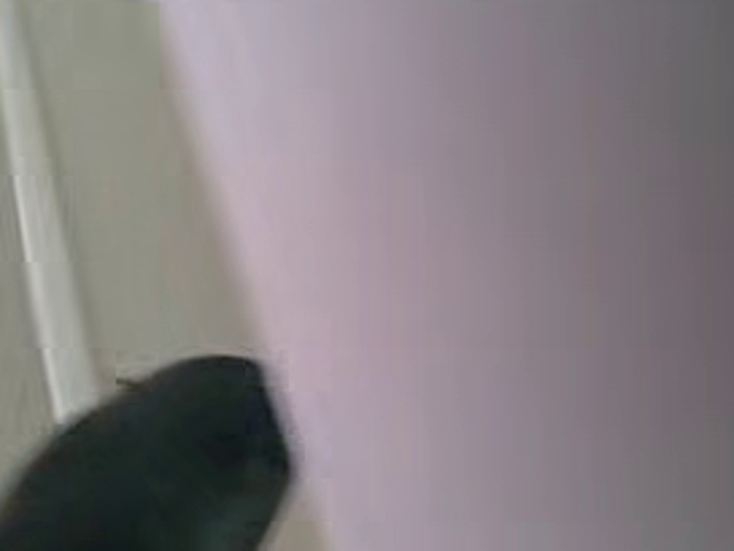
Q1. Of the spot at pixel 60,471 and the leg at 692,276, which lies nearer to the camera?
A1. Should be the leg at 692,276.

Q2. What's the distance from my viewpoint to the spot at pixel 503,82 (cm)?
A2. The spot at pixel 503,82 sits about 4.2 centimetres away.

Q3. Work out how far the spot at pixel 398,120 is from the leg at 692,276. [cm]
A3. Somewhere around 1.4 centimetres.

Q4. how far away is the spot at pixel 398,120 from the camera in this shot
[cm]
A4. The spot at pixel 398,120 sits about 4.6 centimetres away.

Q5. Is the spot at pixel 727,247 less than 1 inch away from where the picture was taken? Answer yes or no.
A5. no

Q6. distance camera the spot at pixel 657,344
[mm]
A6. Roughly 47 millimetres from the viewpoint.

